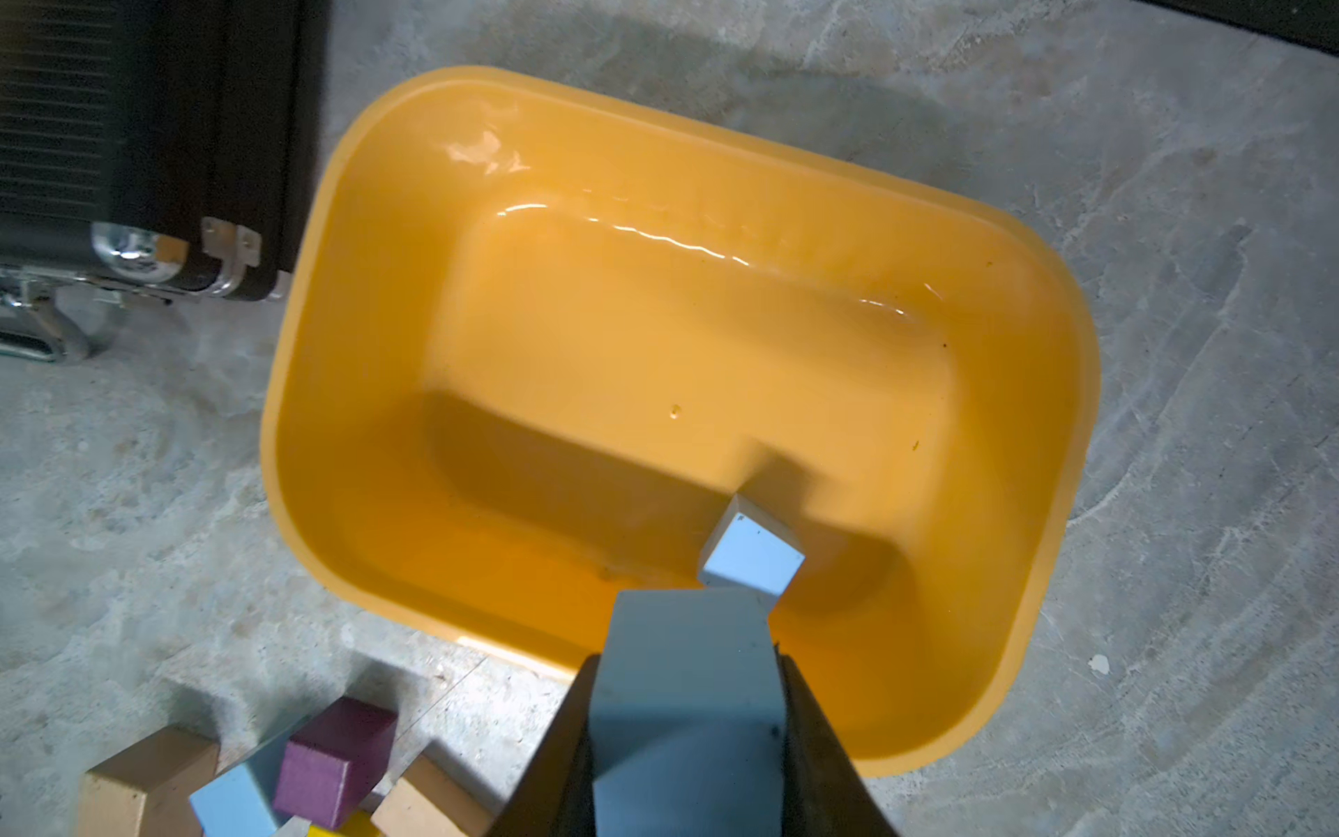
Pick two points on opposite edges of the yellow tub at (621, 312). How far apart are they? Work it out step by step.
True size ≈ 25.6 cm
Opposite edges: (293, 283), (1061, 534)
Apparent size = √((1061 - 293)² + (534 - 283)²) = 808 px
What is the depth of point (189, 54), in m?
0.167
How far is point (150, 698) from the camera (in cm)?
22.5
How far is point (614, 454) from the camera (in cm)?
21.0
